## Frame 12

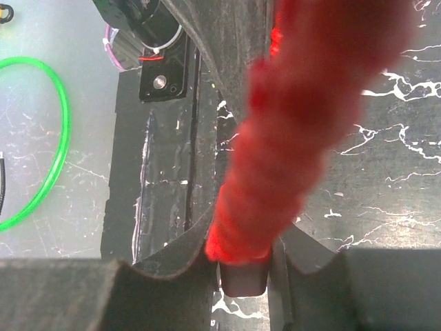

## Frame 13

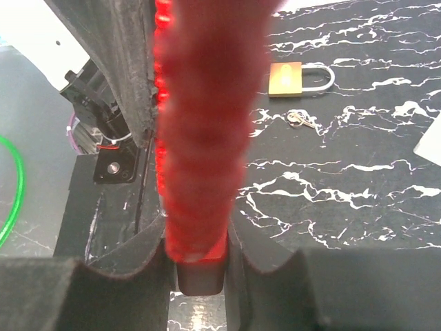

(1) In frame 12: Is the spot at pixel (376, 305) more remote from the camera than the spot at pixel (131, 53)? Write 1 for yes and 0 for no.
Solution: 0
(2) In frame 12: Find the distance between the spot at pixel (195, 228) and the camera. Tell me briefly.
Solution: 10.5 centimetres from the camera.
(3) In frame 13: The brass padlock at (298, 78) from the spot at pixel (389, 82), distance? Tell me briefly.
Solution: Looks like 13.4 centimetres.
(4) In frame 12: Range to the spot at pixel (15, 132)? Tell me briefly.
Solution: 52.0 centimetres or so.
